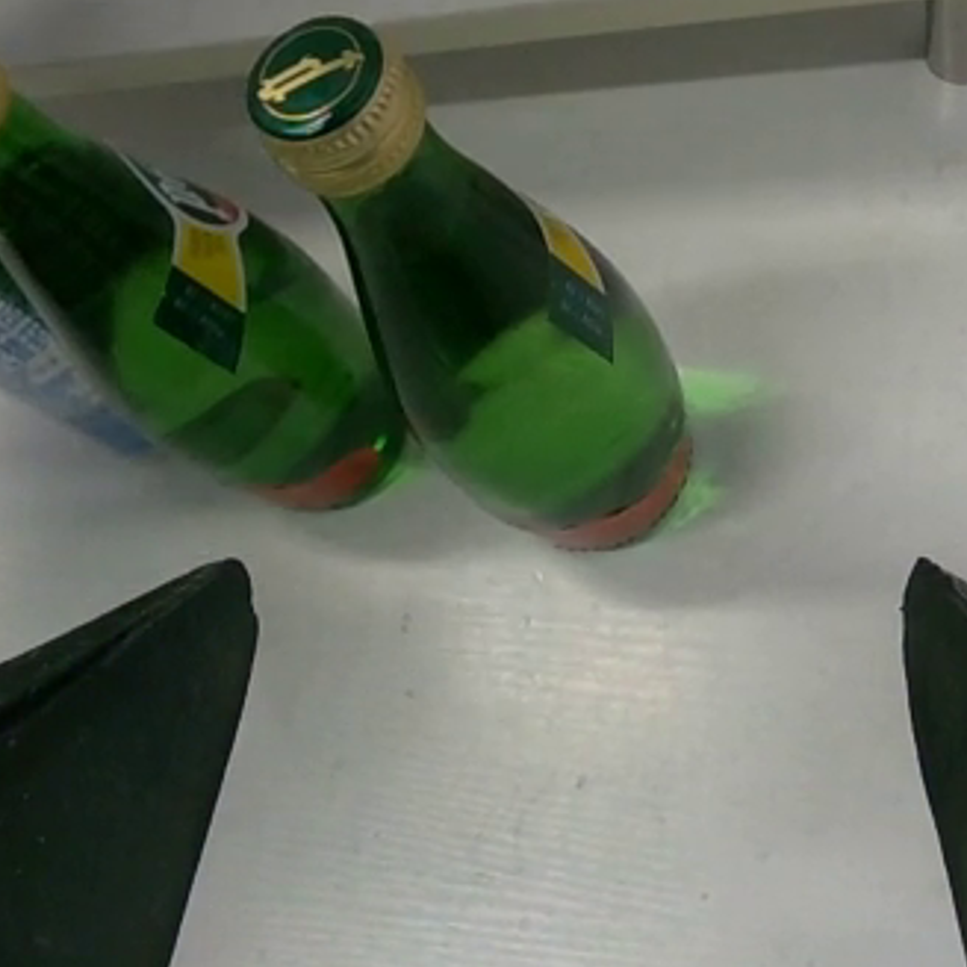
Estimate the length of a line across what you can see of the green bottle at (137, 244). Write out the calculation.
True size ≈ 4.6 cm
Edges: (57, 330), (193, 187)
Size in the image = √((193 - 57)² + (330 - 187)²) = 197 px
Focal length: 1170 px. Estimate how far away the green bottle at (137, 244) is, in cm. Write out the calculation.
Depth = focal length · true size / size in the image = 1170 · 4.6 / 197 = 27.3 cm
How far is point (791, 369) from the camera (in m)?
0.356
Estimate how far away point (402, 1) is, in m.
0.360
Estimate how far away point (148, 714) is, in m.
0.118
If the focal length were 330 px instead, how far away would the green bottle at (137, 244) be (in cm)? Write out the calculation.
Depth = focal length · true size / size in the image = 330 · 4.6 / 197 = 7.7 cm
